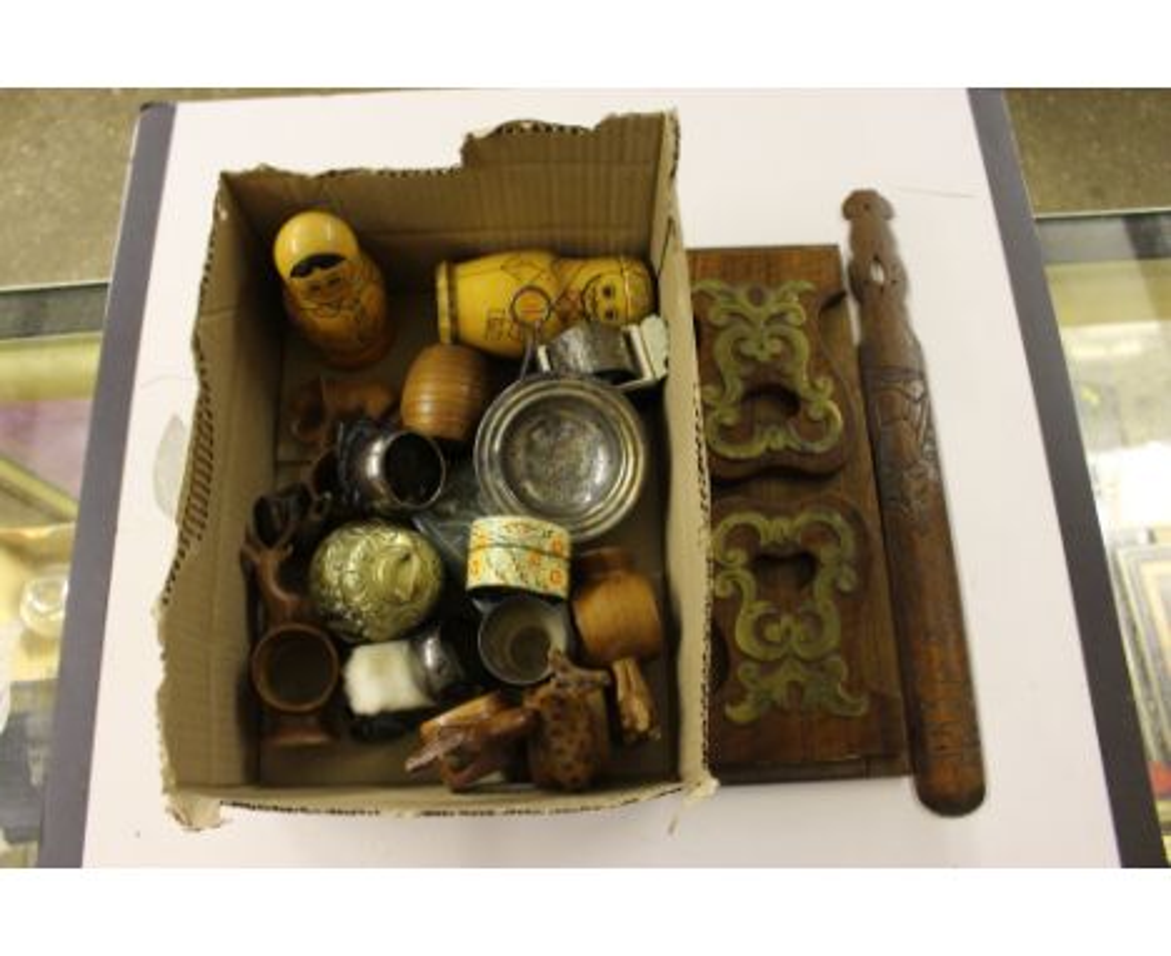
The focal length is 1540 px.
| the cardboard box seen at (251, 451) range from camera (millimeters) | 942 |
| lens-to-small metal bowl seen at (561, 454) distance (millimeters) | 953 |
| range to the matryoshka doll seen at (334, 289) (millimeters) | 927 |
| pixel (1102, 289) depth (from camera) (millimeters) | 1181 |
| pixel (351, 747) depth value (millimeters) | 920 |
| est. distance the matryoshka doll seen at (334, 289) to the cardboard box seen at (251, 451) (millimeters) | 112 |
| pixel (876, 772) depth estimate (millimeters) | 922 |
| depth reading for pixel (982, 609) (millimeters) | 979 |
